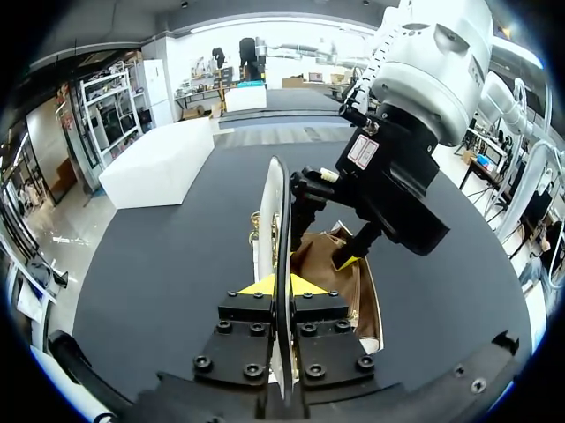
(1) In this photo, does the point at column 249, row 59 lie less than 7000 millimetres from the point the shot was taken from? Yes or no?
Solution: yes
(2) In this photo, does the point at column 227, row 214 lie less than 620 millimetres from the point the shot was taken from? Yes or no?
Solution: yes
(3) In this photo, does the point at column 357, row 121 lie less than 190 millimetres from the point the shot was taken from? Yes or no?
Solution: yes
